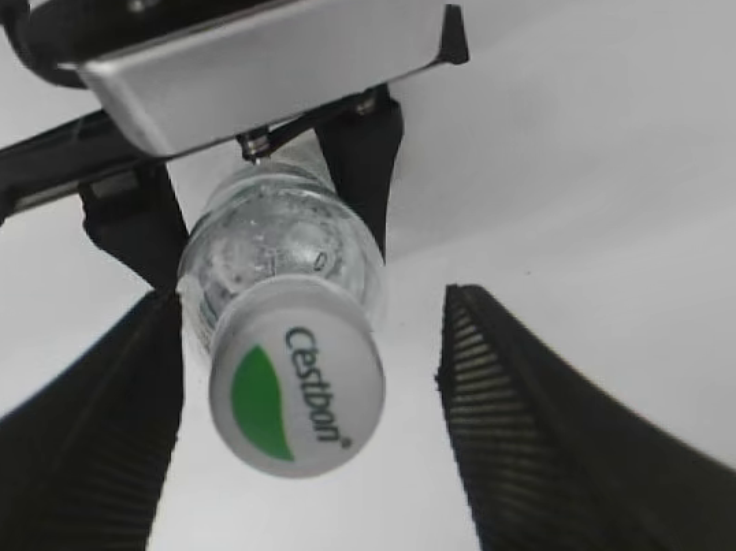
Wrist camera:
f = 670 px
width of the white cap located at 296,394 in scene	1.1 in
